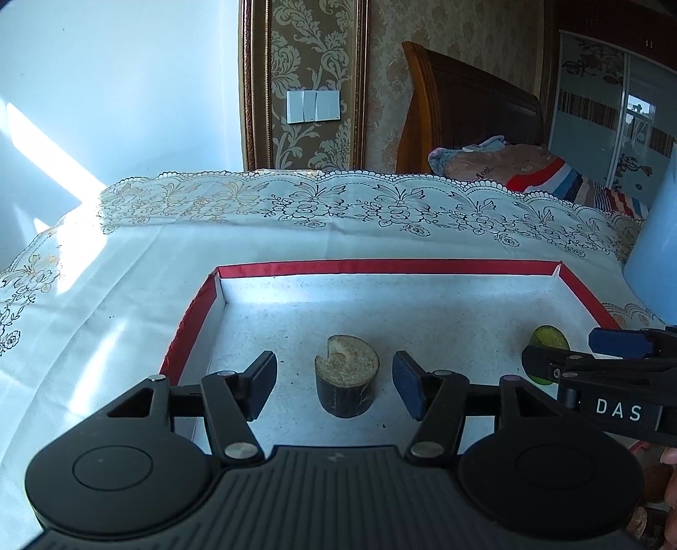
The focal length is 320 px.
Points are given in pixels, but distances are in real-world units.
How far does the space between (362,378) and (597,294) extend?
302mm

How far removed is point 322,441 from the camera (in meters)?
0.156

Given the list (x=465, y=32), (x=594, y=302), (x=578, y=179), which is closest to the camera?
(x=594, y=302)

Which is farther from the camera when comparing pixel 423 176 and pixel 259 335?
pixel 423 176

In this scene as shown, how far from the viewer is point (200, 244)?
31.7cm

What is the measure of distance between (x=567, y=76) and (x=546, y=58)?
0.842m

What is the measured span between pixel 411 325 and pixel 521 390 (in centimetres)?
14.5

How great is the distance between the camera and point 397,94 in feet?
3.241

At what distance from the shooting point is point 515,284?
252mm

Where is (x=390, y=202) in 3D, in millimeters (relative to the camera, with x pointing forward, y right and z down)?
(426, 77, -110)

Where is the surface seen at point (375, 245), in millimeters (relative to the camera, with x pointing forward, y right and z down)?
(325, 42, -38)

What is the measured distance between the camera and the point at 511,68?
1.445m

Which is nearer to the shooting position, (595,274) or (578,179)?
(595,274)

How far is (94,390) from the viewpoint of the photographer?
0.162 metres

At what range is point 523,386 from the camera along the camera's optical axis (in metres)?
0.082

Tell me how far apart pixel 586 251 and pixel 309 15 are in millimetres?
812

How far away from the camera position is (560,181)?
1.231 m

